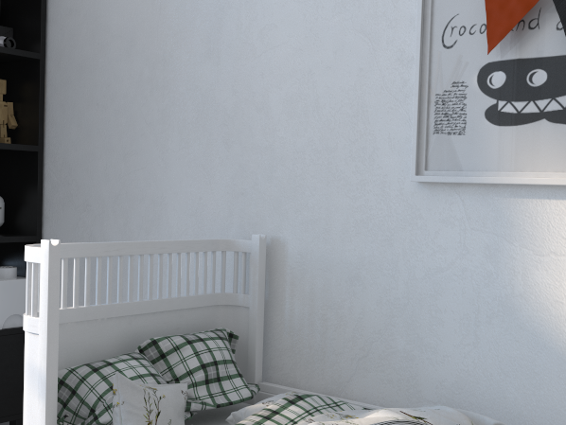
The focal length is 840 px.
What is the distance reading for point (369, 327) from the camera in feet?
6.68

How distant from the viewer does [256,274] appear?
2206 mm

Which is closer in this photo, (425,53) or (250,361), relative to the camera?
(425,53)

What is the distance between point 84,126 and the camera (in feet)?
9.03

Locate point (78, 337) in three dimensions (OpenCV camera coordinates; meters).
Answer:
(-0.46, 0.28, 1.93)

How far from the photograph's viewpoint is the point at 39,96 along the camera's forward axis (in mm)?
2863

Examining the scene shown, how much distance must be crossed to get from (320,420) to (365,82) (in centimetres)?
82

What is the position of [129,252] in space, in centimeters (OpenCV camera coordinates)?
(-36, 10, 202)

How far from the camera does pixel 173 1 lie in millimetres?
2486

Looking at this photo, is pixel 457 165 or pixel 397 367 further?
pixel 397 367

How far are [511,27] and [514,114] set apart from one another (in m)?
0.18

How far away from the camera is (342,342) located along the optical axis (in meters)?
2.09

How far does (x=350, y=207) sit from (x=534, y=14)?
25.0 inches

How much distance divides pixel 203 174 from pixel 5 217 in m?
0.95

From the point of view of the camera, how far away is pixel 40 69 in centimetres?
286

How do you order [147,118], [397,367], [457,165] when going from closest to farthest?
[457,165]
[397,367]
[147,118]

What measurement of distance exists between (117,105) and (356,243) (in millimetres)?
991

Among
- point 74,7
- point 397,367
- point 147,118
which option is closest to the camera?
point 397,367

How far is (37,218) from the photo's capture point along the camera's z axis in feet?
9.43

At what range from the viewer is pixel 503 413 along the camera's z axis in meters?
1.81

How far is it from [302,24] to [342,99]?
24 cm

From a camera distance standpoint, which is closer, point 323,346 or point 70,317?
point 70,317

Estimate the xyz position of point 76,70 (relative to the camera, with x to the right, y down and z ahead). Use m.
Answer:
(-0.67, -0.46, 2.78)
